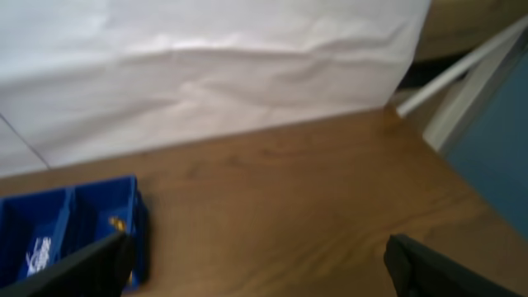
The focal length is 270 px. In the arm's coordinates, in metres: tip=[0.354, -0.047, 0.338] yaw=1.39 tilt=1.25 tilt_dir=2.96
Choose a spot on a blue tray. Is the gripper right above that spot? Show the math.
Blue tray: at (77, 218)
Where the gripper would land: below the picture
Error right in the picture ≈ -0.289 m
Error up in the picture ≈ 0.157 m
Picture right, in the arm's axes = (cos(yaw), sin(yaw)) = (cos(1.39), sin(1.39)) = (0.180, 0.984)
Picture up, in the arm's axes = (-sin(yaw), cos(yaw)) = (-0.984, 0.180)
Move = error right * picture right + error up * picture up = -0.289 * (0.180, 0.984) + 0.157 * (-0.984, 0.180) = (-0.207, -0.256) m
Target = tip + move = (0.354, -0.047) + (-0.207, -0.256) = (0.147, -0.303) m
Length of the move = sqrt((-0.207)^2 + (-0.256)^2) = 0.329 m
Lined up (within 0.02 m)? 0.329 >= 0.02, so no
